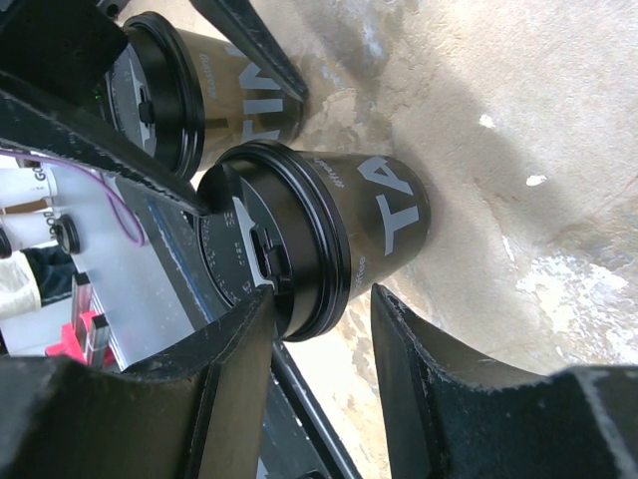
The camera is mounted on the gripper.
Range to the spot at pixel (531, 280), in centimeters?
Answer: Approx. 18.8cm.
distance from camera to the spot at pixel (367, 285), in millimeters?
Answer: Approx. 168mm.
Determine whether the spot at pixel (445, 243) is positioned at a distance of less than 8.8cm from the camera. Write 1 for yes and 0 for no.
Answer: 0
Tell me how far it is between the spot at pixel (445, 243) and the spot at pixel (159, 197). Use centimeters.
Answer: Approx. 14.7cm.
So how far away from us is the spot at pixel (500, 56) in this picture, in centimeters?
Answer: Approx. 17.3cm.
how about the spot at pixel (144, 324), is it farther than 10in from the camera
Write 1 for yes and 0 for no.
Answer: 1
